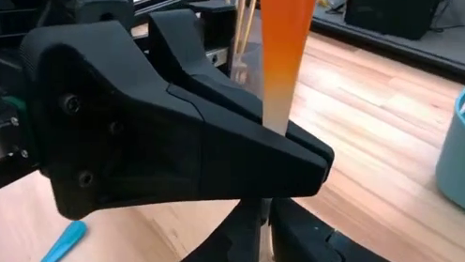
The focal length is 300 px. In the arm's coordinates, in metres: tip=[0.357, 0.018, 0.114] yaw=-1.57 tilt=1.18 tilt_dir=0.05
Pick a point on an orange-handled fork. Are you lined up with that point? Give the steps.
Orange-handled fork: pixel (282, 45)
Spot straight below the gripper: (269, 202)
Error right in the picture ≈ 0.006 m
Error up in the picture ≈ 0.007 m
Picture right, in the arm's axes = (cos(yaw), sin(yaw)) = (cos(-1.57), sin(-1.57)) = (0.001, -1.000)
Picture up, in the arm's axes = (-sin(yaw), cos(yaw)) = (1.000, 0.001)
Move = error right × picture right + error up × picture up = 0.006 × (0.001, -1.000) + 0.007 × (1.000, 0.001) = (0.007, -0.006) m
Goal = tip + move = (0.357, 0.018) + (0.007, -0.006) = (0.364, 0.012) m
Distance to move = √(0.007² + (-0.006)²) = 0.009 m
Lined up (within 0.02 m)? 0.009 < 0.02, so yes
